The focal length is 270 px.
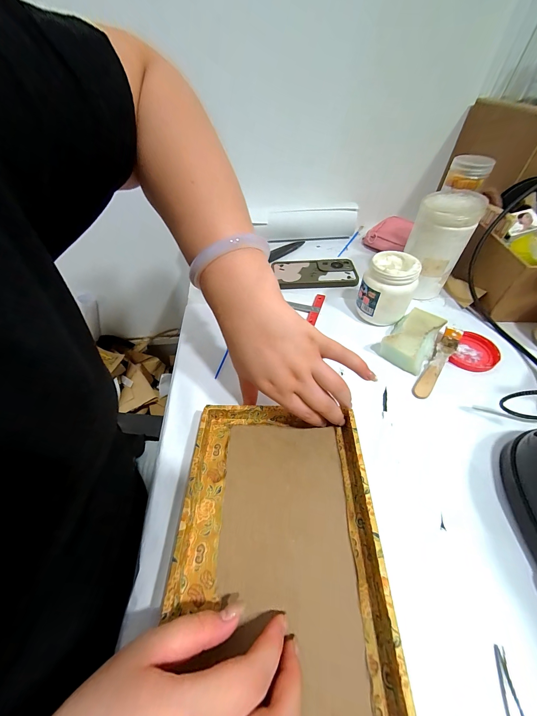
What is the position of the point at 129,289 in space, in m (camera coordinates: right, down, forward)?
(-0.422, -0.206, 0.819)

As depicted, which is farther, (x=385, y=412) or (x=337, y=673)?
(x=385, y=412)

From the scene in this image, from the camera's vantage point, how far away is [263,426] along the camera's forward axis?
323mm

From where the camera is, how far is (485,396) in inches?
13.57

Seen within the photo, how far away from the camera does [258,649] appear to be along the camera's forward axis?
0.175 meters

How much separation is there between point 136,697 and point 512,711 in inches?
9.79

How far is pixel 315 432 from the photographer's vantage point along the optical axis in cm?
31.5

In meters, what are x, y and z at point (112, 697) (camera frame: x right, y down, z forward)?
(-0.086, 0.188, 0.150)

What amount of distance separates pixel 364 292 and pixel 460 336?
149 millimetres

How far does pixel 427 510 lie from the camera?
26.6cm

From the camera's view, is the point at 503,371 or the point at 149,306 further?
the point at 149,306

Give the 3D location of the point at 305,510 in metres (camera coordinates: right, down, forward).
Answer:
(0.036, 0.148, 0.262)

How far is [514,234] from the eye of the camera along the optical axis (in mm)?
438

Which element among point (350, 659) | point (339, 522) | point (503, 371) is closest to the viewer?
point (350, 659)

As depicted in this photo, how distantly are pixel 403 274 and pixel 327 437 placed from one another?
24.3 cm

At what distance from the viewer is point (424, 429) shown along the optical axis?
0.320 metres

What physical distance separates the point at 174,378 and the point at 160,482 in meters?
0.135

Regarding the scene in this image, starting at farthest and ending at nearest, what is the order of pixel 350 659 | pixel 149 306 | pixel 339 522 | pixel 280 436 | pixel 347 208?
pixel 149 306, pixel 347 208, pixel 280 436, pixel 339 522, pixel 350 659

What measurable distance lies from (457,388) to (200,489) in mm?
338

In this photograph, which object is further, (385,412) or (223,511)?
(385,412)

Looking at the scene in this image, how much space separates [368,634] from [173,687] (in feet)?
0.472

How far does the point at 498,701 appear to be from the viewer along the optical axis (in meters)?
0.190

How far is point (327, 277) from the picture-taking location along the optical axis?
510mm
